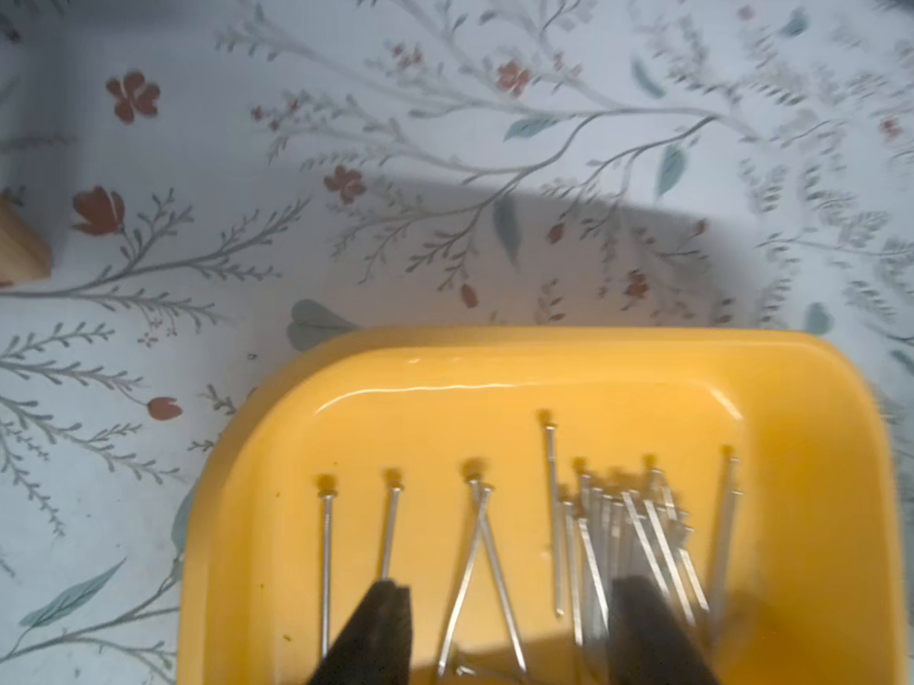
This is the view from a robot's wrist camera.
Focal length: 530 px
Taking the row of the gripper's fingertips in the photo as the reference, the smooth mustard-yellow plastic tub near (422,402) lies above it.
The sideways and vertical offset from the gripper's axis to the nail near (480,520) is 9 millimeters to the left and 75 millimeters down.
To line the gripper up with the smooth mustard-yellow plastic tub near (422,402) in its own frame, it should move 31 millimeters to the left and 36 millimeters down.
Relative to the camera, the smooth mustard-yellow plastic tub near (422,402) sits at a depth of 206 millimeters.
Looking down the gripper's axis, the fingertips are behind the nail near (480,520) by 86 millimeters.
